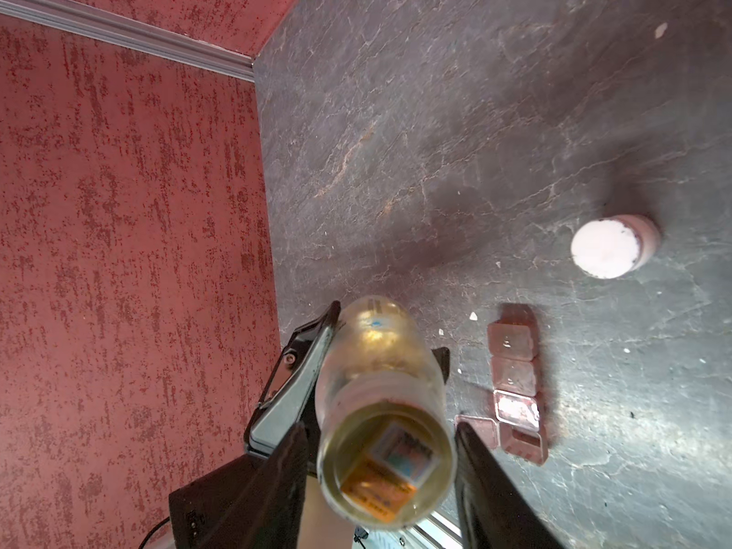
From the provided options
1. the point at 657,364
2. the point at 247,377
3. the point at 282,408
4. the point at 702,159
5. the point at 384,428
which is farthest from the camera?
the point at 247,377

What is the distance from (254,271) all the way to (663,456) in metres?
0.729

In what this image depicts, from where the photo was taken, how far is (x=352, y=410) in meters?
0.086

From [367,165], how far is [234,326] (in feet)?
1.627

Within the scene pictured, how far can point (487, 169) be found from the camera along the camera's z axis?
28.9 centimetres

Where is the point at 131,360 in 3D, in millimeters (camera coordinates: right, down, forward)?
(-444, 152, 605)

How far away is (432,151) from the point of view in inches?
13.22

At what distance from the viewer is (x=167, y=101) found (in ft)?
2.080

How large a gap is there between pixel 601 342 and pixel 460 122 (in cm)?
22.3

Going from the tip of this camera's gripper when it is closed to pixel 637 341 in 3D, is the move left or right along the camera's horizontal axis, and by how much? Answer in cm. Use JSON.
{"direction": "right", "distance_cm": 19.4}

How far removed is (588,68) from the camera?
0.720ft

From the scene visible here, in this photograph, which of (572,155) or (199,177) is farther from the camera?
(199,177)

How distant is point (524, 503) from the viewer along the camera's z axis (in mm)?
65

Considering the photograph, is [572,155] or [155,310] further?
[155,310]

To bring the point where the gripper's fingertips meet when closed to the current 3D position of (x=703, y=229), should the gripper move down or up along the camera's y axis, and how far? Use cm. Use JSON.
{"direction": "up", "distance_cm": 7.4}

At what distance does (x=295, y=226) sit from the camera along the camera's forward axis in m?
0.604

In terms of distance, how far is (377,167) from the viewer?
40.7cm

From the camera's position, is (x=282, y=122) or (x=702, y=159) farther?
(x=282, y=122)

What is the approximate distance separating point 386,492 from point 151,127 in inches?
29.90

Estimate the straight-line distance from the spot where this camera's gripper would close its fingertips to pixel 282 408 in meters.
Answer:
0.076

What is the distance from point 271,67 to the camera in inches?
23.98

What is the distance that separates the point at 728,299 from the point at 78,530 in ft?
2.990

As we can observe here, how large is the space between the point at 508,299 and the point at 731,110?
180 mm

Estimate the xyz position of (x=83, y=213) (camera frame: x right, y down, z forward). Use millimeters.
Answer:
(-500, -102, 559)

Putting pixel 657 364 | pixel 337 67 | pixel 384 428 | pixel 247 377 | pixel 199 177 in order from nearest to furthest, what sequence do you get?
pixel 384 428 < pixel 657 364 < pixel 337 67 < pixel 199 177 < pixel 247 377

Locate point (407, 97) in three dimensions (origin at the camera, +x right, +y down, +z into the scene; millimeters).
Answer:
(49, -193, 354)

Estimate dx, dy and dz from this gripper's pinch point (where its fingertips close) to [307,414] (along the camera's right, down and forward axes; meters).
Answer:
(-0.035, 0.027, 0.084)
